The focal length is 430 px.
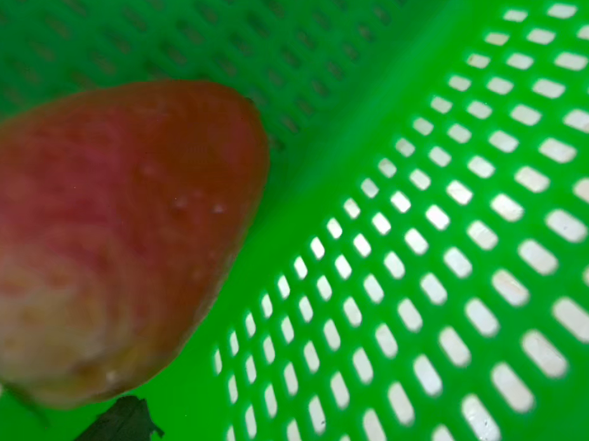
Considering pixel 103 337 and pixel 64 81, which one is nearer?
pixel 103 337

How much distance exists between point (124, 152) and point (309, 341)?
6.6 centimetres

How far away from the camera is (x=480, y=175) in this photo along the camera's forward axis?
98 millimetres

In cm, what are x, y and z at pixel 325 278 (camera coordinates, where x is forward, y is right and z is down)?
(12.3, 1.0, 1.5)

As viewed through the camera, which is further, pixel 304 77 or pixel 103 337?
pixel 304 77

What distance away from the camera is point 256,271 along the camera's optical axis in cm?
14.3

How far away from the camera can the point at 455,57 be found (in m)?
0.116

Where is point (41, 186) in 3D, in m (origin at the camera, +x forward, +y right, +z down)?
(0.082, -0.046, -0.006)

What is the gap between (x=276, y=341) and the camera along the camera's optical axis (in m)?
0.129

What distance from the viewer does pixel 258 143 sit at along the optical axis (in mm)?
114

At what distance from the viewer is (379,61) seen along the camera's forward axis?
0.398ft

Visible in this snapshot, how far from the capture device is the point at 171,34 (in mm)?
113

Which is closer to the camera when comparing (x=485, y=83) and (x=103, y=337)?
(x=103, y=337)

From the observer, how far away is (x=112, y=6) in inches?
4.28

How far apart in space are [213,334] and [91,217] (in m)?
0.076

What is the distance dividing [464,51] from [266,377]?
10.4cm

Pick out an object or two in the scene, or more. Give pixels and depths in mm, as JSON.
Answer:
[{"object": "red toy strawberry", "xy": [77, 241], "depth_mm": 82}]

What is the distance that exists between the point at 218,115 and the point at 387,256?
0.054 m
